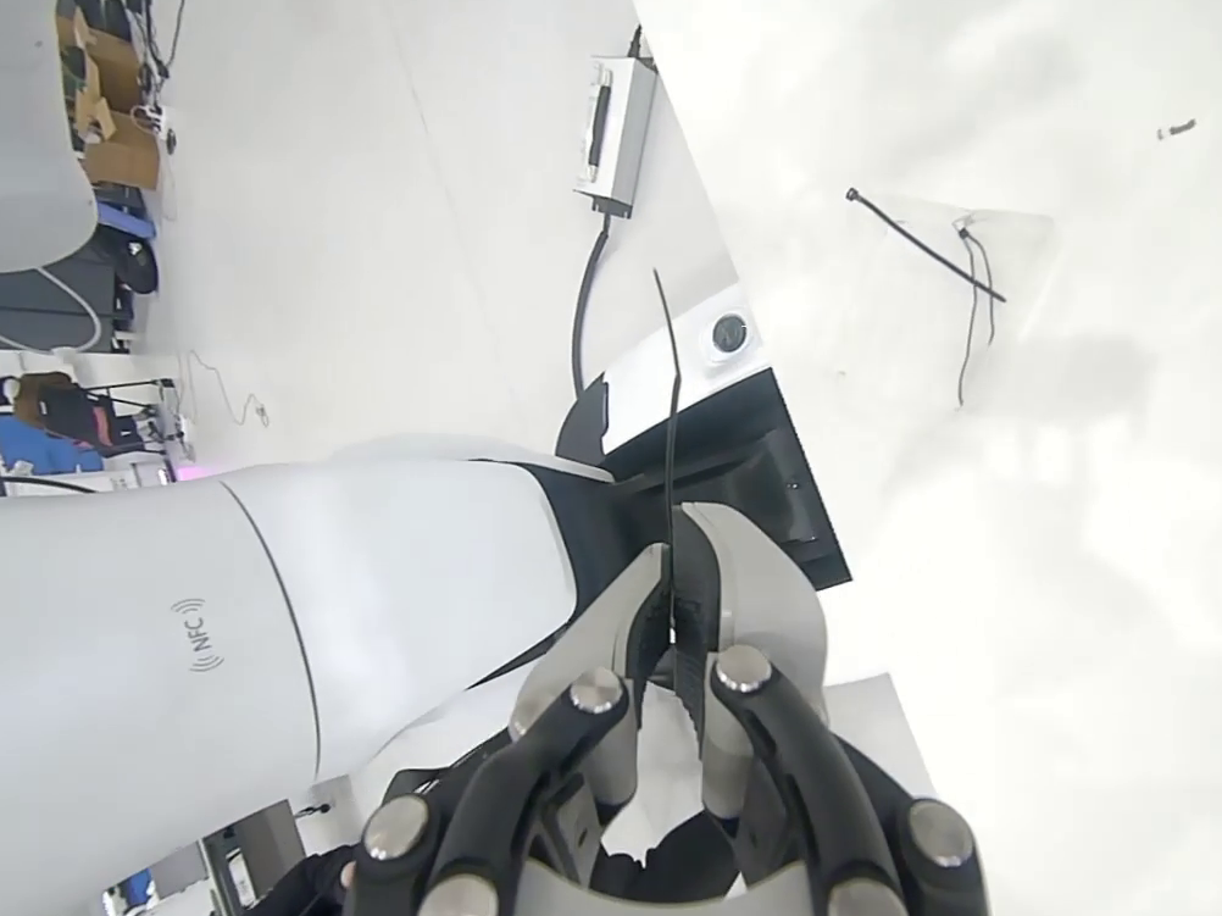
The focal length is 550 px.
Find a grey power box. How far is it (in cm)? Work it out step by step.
Pixel: (621, 83)
Opposite edges: (586, 131), (645, 138)
Apparent span = sqrt((645 - 586)**2 + (138 - 131)**2) = 59 px
Physical span ~ 12.8 cm
Distance = focal length * physical span / apparent span = 550 * 12.8 / 59 = 119.3 cm
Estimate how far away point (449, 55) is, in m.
1.525
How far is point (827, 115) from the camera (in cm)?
31.5
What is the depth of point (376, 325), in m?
2.083
